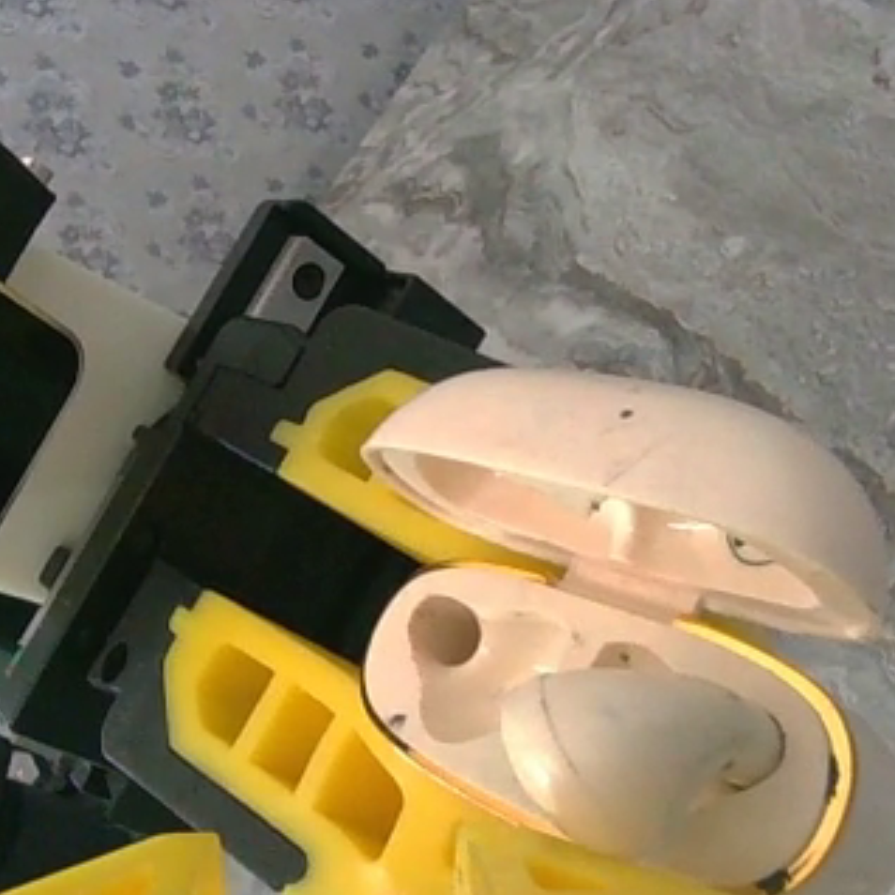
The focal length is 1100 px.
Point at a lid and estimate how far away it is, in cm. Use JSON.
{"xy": [679, 502], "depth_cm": 8.6}
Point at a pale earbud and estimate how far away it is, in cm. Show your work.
Pixel: (617, 750)
Edges: (588, 671), (692, 811)
Apparent span = √((692 − 588)² + (811 − 671)²) = 174 px
True span ≈ 1.5 cm
Distance from the camera = focal length × true span ÷ apparent span = 1100 × 1.5 ÷ 174 = 9.5 cm
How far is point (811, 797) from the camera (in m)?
0.086
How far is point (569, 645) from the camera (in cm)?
10.5
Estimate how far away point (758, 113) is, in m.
0.462
